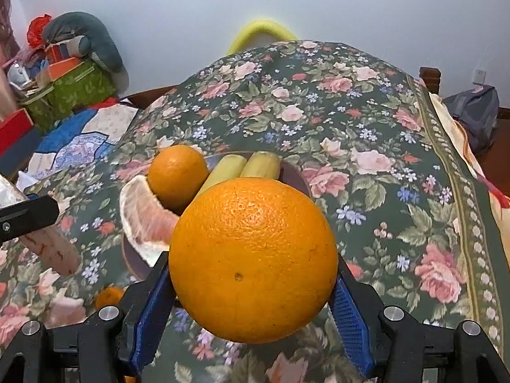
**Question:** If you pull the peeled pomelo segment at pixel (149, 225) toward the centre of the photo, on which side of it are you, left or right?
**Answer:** Right

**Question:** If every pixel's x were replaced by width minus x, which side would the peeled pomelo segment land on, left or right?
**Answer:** Right

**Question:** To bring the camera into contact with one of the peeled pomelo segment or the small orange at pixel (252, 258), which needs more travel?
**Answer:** The peeled pomelo segment

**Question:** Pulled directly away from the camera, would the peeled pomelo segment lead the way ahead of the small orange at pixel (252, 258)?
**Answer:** Yes

